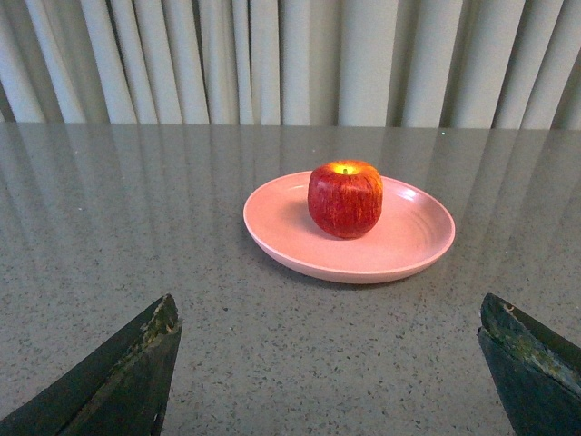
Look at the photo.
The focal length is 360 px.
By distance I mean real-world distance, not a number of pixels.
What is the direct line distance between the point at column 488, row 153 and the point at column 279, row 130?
367 millimetres

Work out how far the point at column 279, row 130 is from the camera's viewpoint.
688 millimetres

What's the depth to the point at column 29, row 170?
505 millimetres

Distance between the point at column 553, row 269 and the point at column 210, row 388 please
304 millimetres

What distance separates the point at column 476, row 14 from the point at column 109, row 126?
707 millimetres

